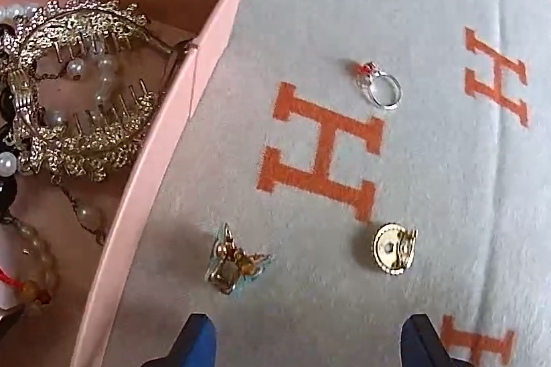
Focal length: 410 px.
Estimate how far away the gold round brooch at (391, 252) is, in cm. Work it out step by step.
Physical span ≈ 2.0 cm
Edges: (388, 274), (396, 223)
Span in pixels = √((396 - 388)² + (274 - 223)²) = 52 px
Depth = focal length × physical span / span in pixels = 410 × 2.0 / 52 = 15.8 cm
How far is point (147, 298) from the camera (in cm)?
12.9
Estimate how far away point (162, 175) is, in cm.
13.1
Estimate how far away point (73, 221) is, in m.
0.122
